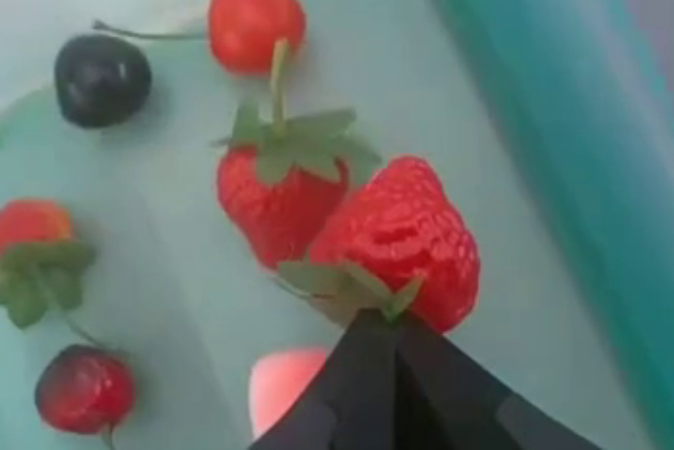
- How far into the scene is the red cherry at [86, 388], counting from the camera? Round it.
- Depth: 16 centimeters.
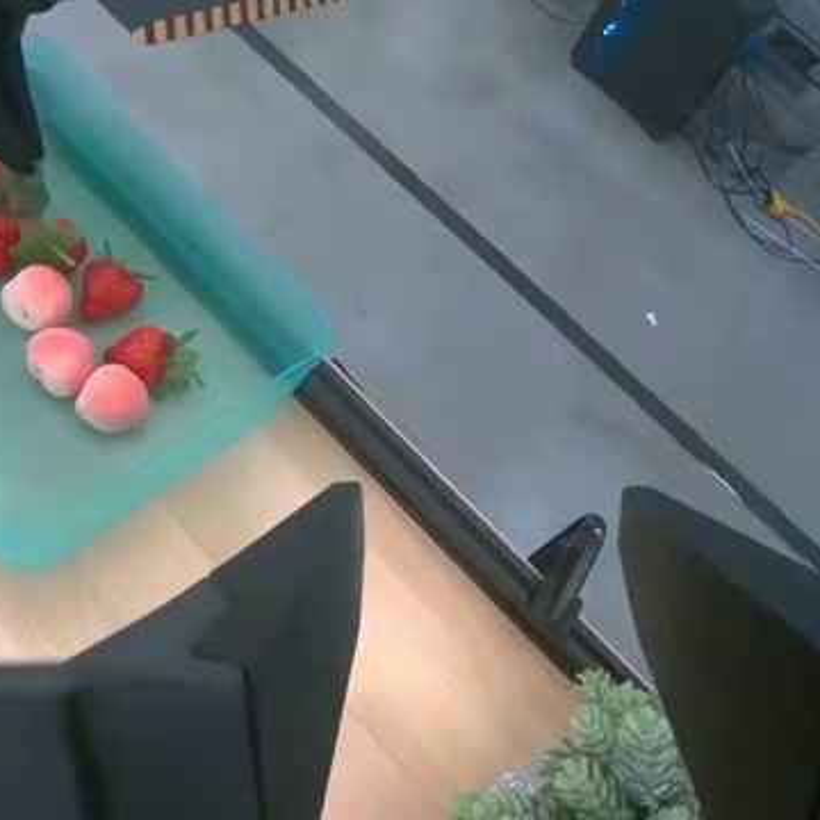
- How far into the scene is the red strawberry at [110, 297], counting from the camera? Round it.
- Depth: 39 centimeters.
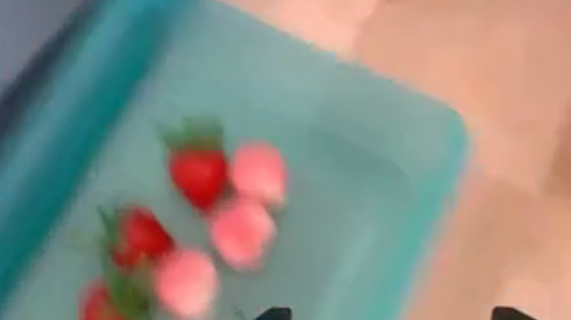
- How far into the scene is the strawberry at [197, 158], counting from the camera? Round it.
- Depth: 30 centimeters.
